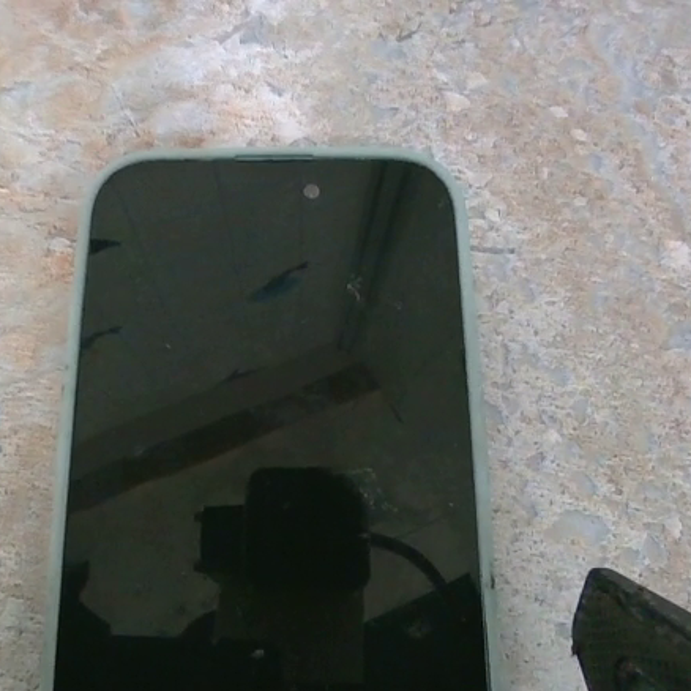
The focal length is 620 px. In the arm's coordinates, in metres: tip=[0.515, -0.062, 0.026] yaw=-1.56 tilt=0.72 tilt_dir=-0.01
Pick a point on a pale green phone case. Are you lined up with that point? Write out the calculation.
Pale green phone case: at (483, 474)
Going straight down, the gripper lands at: (275, 600)
Gap right in the image ≈ 0.036 m
Gap up in the image ≈ 0.022 m
Image right, in the arm's axes = (cos(yaw), sin(yaw)) = (cos(-1.56), sin(-1.56)) = (0.011, -1.000)
Image up, in the arm's axes = (-sin(yaw), cos(yaw)) = (1.000, 0.011)
Move = gap right × image right + gap up × image up = 0.036 × (0.011, -1.000) + 0.022 × (1.000, 0.011) = (0.022, -0.036) m
New position = tip + move = (0.515, -0.062) + (0.022, -0.036) = (0.537, -0.098) m
Length of the move = √(0.022² + (-0.036)²) = 0.042 m
Lined up (within 0.02 m)? 0.042 ≥ 0.02, so no
